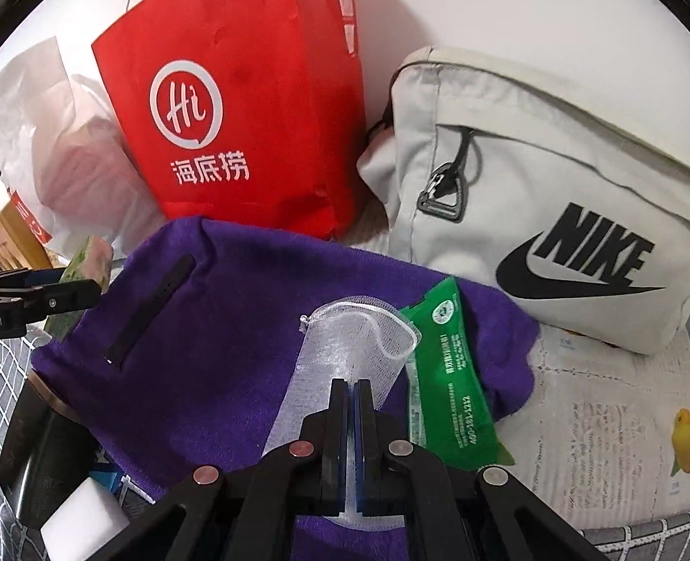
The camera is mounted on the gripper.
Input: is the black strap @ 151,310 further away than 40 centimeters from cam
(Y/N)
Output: N
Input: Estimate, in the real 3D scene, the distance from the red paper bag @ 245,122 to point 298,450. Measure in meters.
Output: It comes to 0.219 meters.
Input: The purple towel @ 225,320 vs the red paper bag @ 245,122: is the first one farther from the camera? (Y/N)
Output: Y
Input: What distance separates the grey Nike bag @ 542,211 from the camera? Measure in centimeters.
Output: 15.7 centimeters.
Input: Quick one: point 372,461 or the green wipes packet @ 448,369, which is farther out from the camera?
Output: The green wipes packet @ 448,369 is the more distant one.
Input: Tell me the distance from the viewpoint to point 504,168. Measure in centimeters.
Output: Looks like 16.3 centimeters.
